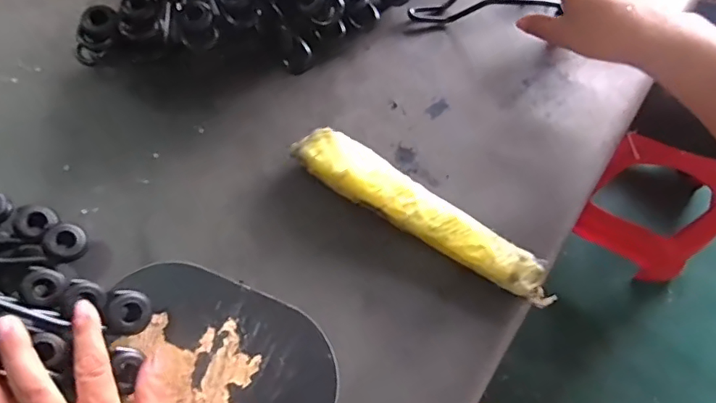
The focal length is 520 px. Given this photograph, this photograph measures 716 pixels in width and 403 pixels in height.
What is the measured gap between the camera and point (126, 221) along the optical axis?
1.558ft

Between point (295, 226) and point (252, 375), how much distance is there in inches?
5.16

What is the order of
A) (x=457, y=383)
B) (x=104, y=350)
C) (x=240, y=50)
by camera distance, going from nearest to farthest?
(x=104, y=350) < (x=457, y=383) < (x=240, y=50)

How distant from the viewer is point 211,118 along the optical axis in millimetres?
517

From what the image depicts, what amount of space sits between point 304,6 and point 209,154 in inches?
6.58

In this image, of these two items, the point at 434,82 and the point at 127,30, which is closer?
the point at 127,30

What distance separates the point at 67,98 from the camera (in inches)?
20.74

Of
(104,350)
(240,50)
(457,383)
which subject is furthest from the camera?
(240,50)

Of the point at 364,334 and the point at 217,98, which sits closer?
the point at 364,334

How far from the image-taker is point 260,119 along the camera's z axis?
20.42 inches

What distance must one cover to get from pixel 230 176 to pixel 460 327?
0.251 metres

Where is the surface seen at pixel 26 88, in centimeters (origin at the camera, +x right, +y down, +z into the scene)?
(-34.0, -11.6, 53.3)

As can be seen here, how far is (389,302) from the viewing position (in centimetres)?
44.9

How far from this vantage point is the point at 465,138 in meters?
0.525

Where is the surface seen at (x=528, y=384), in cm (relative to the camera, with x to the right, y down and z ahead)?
(37.4, 40.0, 113.7)

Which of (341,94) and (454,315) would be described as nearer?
(454,315)

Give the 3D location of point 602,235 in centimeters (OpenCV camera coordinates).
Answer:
(52.8, 7.3, 112.1)

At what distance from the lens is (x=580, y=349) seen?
3.775ft

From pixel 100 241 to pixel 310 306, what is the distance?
20.0cm

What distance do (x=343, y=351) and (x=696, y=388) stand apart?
1.017 metres

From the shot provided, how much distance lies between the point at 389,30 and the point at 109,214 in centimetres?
34.4

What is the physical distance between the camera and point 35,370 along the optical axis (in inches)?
13.55

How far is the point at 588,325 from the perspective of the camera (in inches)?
45.58
